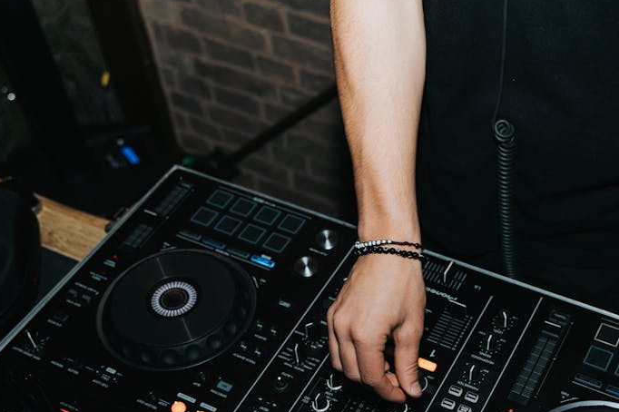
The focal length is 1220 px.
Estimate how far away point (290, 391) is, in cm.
109.1
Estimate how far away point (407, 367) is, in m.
1.073
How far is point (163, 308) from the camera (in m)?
1.132
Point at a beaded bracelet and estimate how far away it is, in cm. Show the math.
Pixel: (388, 252)
Endpoints: (352, 249), (425, 256)
Size in pixels = sqrt((425 - 352)^2 + (256 - 249)^2) = 73 px
Actual size ≈ 6.7 cm
Distance from the camera = focal length * actual size / size in pixels = 1220 * 6.7 / 73 = 112.0 cm
